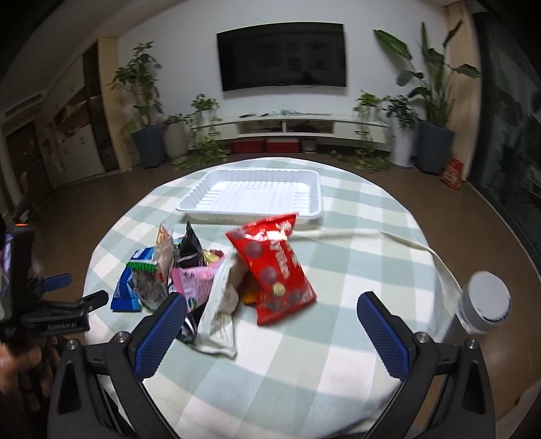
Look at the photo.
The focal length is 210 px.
(1) Need the closer of the spot at (116, 103) and the spot at (203, 393) to the camera.
Solution: spot at (203, 393)
(2) Camera distance of the spot at (359, 382) (centimeters)? Just the number.
Solution: 15
(3) Please report the distance between the lens and the spot at (346, 139). Use centimeters. Just the number.
Solution: 181
(4) Is it the spot at (97, 234) or the spot at (430, 184) that's closer to the camera?
Solution: spot at (97, 234)
(5) Estimate depth: the spot at (292, 373). Use centimeters. Just the number.
Solution: 17
(6) How far apart are the spot at (97, 234) and the spot at (203, 393) in real space, point to point (centimeters)? Just the number.
Solution: 179
(7) What's the as-the-crow-flies distance from the spot at (292, 373) to the spot at (430, 184) (centimeters)? Just the number.
Solution: 206
